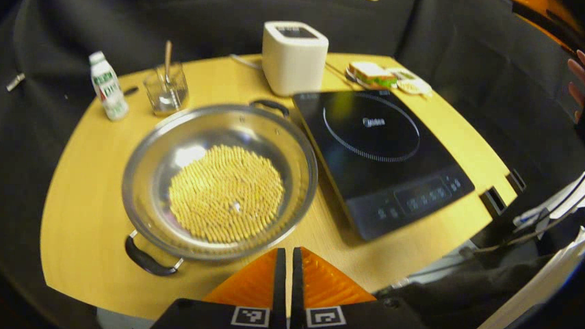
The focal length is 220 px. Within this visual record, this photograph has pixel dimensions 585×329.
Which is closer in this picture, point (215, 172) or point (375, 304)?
point (375, 304)

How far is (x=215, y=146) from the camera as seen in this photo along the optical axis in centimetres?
36.6

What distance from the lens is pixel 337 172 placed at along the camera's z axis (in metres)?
0.307

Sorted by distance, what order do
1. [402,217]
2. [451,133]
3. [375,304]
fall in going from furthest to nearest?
[451,133] > [402,217] > [375,304]

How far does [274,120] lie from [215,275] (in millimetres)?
284

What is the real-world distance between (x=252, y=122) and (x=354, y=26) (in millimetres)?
787

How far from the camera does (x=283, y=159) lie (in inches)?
13.77

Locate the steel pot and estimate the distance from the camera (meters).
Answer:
[219, 182], 0.324 meters

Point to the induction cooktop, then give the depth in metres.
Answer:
(382, 156), 0.333 metres

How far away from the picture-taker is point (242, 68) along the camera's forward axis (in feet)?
2.062

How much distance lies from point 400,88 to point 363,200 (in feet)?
1.591

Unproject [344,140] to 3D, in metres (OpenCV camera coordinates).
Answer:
(0.086, -0.044, 0.350)

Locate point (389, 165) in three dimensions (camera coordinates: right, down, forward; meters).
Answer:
(0.153, 0.004, 0.321)

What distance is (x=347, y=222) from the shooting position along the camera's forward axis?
0.988 ft

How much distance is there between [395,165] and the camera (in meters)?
0.324

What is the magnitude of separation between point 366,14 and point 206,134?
2.961ft

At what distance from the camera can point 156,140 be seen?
31.1 centimetres

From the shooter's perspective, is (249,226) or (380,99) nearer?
(249,226)

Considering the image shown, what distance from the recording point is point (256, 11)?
602 mm
